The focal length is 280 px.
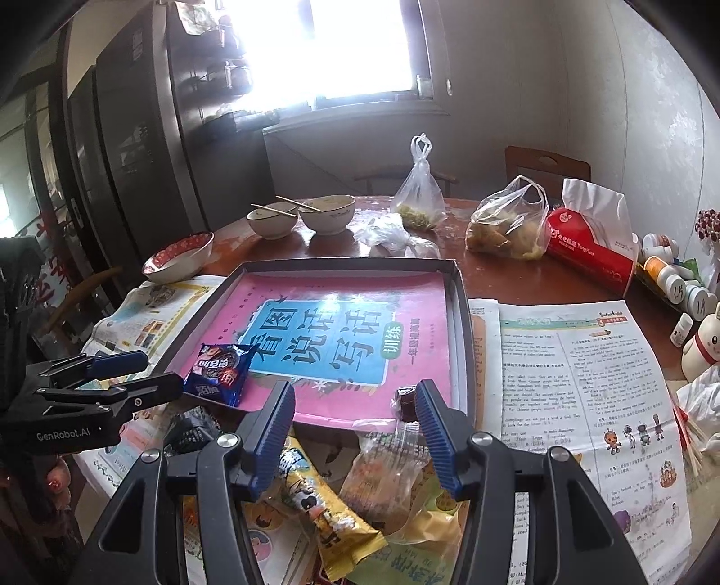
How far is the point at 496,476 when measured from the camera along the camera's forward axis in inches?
2.35

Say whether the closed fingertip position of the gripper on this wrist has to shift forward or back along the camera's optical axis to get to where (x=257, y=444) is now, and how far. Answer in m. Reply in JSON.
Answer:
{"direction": "back", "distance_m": 0.052}

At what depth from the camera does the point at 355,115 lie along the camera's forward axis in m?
1.05

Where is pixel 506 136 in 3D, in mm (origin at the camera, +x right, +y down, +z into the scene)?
(688, -824, 936)

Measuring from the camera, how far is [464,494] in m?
0.06

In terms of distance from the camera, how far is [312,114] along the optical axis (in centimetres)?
107.1

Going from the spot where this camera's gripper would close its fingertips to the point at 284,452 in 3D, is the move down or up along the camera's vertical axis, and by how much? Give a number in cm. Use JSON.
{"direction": "down", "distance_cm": 4.8}

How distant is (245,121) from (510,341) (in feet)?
3.64

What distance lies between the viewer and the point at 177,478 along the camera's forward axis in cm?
6.0

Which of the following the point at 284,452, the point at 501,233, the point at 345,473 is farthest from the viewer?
the point at 501,233

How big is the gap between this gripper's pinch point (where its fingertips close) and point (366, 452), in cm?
4.7

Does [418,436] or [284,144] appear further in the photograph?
[284,144]

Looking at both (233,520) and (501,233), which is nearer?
(233,520)

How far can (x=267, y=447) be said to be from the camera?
0.08 meters

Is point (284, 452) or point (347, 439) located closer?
point (284, 452)

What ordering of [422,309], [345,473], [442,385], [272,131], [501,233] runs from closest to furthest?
[345,473] < [442,385] < [422,309] < [501,233] < [272,131]

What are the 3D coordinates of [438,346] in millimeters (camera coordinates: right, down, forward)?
(78, 30, 256)

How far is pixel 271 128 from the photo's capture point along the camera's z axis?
3.711ft

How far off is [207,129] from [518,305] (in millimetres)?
1136

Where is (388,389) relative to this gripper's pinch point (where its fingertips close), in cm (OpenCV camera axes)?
(2.6, 2.7, 10.0)

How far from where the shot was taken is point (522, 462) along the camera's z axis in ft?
0.22

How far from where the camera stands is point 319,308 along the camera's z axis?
32.6 cm

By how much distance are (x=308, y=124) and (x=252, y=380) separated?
132.0 cm

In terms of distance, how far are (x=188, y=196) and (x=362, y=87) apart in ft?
3.15

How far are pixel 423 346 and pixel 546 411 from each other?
0.14 metres

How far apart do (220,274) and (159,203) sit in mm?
694

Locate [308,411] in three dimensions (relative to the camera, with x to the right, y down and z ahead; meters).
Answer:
(-0.040, 0.081, 0.220)
